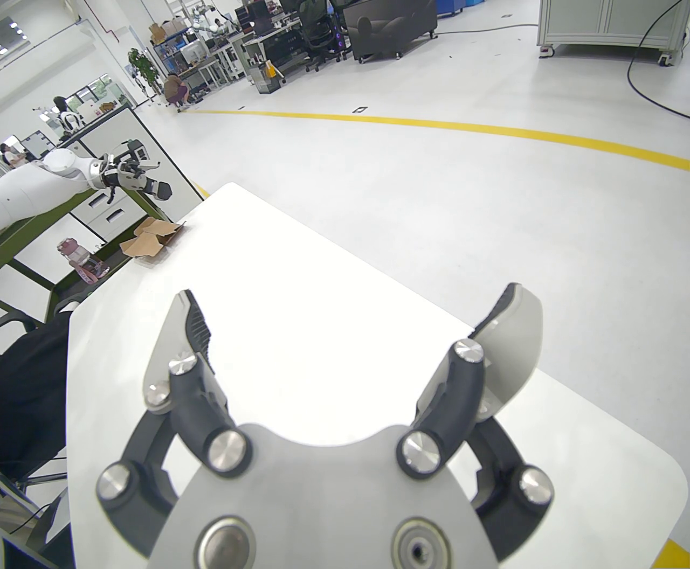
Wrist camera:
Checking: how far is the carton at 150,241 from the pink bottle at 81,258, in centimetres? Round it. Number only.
63
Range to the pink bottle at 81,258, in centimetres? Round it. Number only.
97
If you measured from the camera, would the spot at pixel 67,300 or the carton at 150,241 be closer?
carton at 150,241
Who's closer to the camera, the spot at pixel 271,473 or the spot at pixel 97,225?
spot at pixel 271,473
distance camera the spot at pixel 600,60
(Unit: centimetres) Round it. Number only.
169
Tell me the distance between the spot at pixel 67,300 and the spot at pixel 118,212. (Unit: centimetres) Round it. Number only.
79
